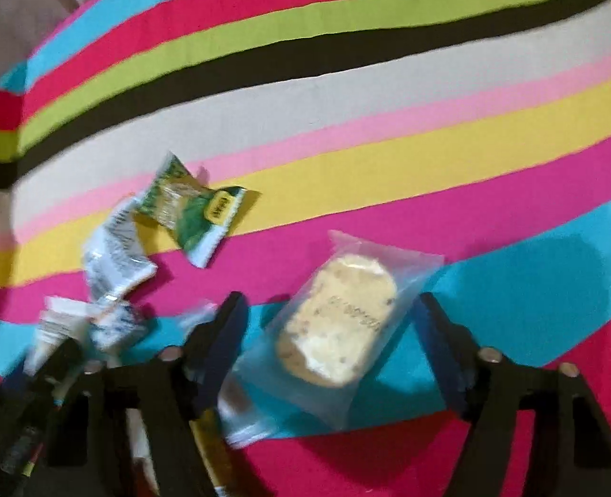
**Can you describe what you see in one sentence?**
A pale, round biscuit-like item in a clear wrapper lies on a colourful striped cloth between dark gripper fingers, with several small wrapped items to the left.

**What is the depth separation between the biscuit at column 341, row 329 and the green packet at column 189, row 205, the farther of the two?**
0.046 m

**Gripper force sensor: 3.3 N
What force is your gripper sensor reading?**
My gripper force sensor reads 3.3 N.

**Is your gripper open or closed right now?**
It's open.

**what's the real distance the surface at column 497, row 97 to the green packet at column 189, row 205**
0.212 m

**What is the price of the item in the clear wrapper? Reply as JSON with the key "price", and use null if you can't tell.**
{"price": null}

